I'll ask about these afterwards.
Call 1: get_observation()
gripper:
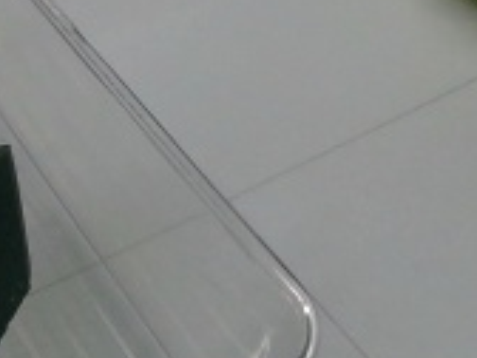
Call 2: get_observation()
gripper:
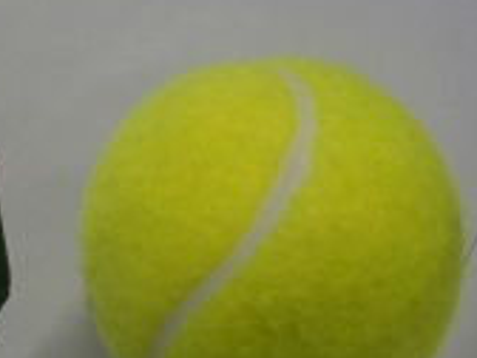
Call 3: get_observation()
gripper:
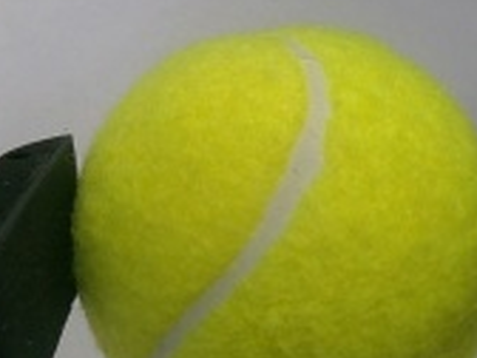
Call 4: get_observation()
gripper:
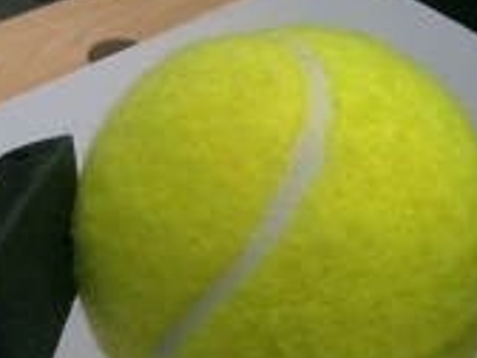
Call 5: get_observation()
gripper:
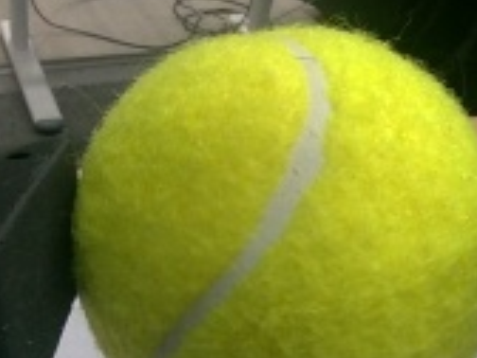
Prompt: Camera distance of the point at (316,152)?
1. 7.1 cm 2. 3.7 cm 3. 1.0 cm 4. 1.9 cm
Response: 1.

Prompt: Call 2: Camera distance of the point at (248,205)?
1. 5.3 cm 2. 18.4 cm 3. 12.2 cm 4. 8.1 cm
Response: 4.

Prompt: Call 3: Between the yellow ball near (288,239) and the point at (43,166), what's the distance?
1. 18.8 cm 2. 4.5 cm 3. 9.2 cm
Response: 2.

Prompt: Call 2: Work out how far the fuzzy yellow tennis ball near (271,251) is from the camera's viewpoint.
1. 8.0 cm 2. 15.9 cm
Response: 1.

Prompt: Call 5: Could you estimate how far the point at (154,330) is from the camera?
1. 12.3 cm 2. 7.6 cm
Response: 2.

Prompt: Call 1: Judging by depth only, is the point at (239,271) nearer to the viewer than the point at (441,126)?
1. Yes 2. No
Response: 1.

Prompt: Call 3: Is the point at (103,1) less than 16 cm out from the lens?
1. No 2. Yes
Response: 1.

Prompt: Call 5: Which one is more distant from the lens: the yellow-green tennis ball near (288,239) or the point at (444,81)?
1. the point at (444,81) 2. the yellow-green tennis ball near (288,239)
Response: 1.

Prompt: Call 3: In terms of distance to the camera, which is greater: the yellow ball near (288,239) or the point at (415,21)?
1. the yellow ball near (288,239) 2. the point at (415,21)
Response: 2.

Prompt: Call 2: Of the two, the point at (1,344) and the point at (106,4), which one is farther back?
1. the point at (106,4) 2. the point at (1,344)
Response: 1.

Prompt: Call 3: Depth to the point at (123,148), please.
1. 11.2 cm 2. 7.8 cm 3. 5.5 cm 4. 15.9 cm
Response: 2.

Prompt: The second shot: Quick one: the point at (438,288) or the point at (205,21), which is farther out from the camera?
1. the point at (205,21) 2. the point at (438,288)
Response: 1.

